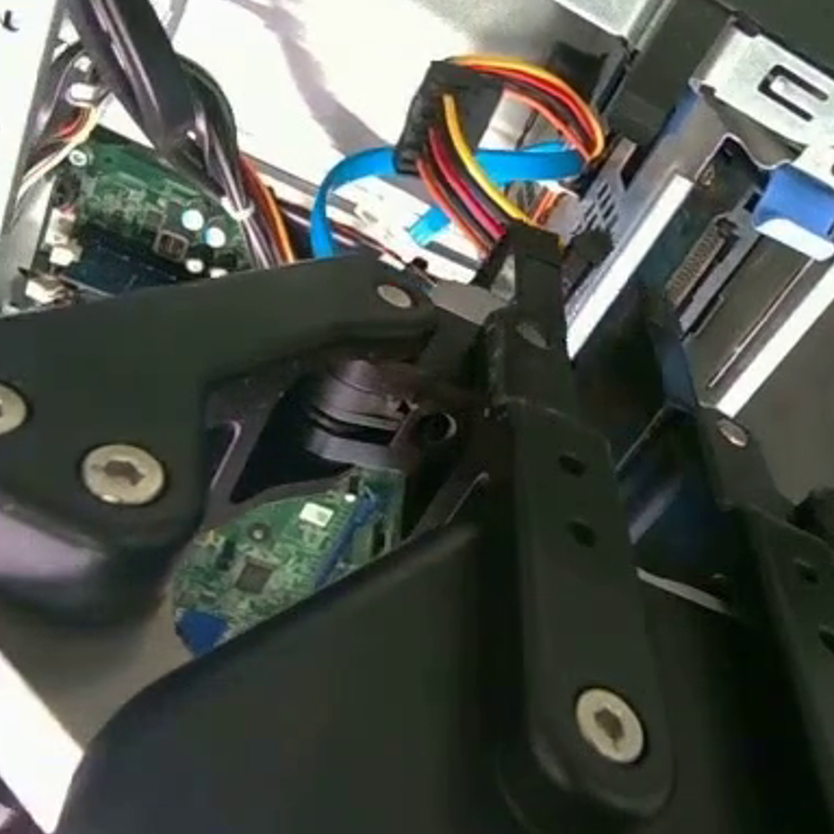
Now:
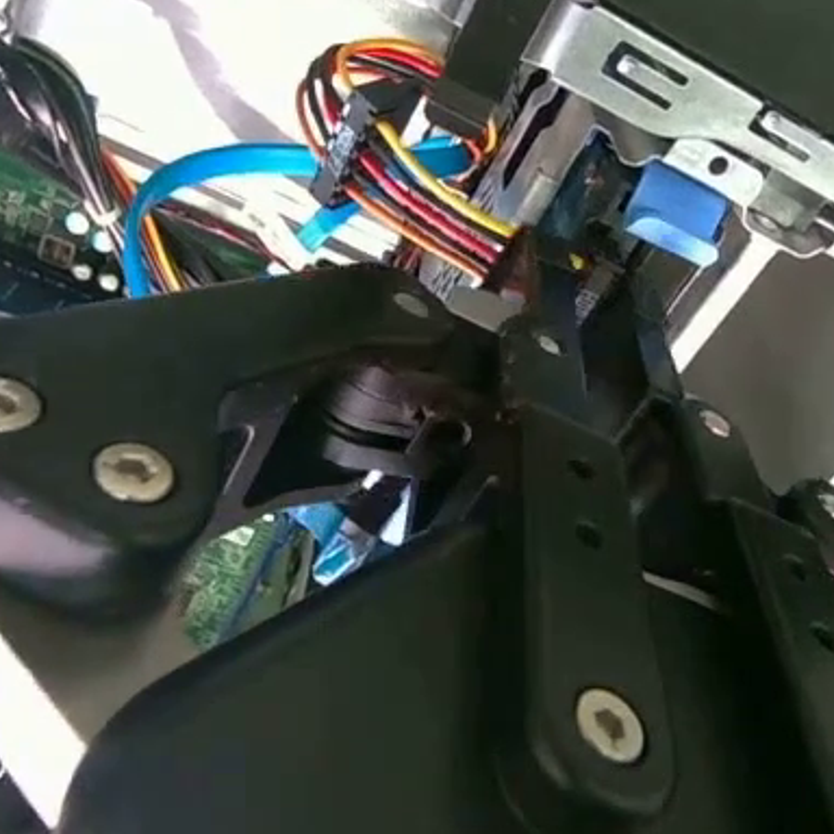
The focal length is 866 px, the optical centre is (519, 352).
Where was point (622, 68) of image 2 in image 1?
[774, 87]
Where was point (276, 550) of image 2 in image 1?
[356, 529]
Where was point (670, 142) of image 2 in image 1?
[802, 148]
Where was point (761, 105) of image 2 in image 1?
out of view
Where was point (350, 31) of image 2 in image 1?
[448, 44]
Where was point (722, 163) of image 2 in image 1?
out of view
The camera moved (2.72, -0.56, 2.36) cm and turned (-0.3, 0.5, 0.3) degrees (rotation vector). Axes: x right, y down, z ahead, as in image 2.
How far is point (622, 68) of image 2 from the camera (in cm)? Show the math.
In image 1: (774, 87)
Lens distortion: small
Corrected for the turn = (774, 87) rotated by (0.3, -0.5, -0.3) degrees = (765, 81)
Shift in x = 765 - 622 = 143 px
Pixels from centre = 765 - 519 = 246 px
Depth = (focal length × move right - pixels from centre × move ahead) / shift = (866 × 2.72 - 246 × 2.36) / 143 = (2355.52 - 580.56) / 143 = 1774.96 / 143 = 12.4 cm
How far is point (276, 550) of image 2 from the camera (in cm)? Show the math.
In image 1: (356, 529)
Lens distortion: small
Corrected for the turn = (356, 529) rotated by (0.3, -0.5, -0.3) degrees = (349, 525)
Shift in x = 349 - 276 = 73 px
Pixels from centre = 349 - 519 = -170 px
Depth = (focal length × move right - pixels from centre × move ahead) / shift = (866 × 2.72 - (-170) × 2.36) / 73 = (2355.52 - (-401.2)) / 73 = 2756.72 / 73 = 37.8 cm
